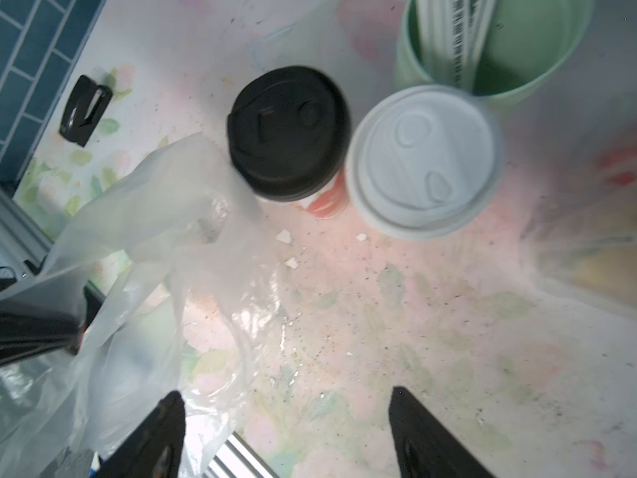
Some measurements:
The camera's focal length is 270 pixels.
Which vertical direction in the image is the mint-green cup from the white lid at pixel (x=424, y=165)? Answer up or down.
Up.
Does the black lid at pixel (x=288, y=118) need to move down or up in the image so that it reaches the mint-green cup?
Up.
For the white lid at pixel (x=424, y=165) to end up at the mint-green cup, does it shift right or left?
Right.
